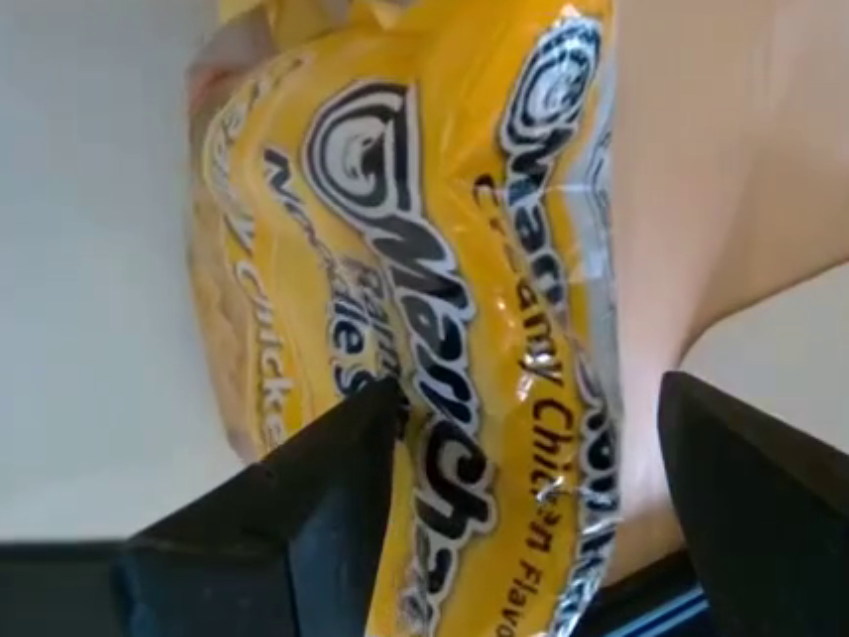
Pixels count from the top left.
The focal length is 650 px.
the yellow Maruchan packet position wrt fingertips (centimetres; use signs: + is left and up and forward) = 1.8, 4.8, -0.6
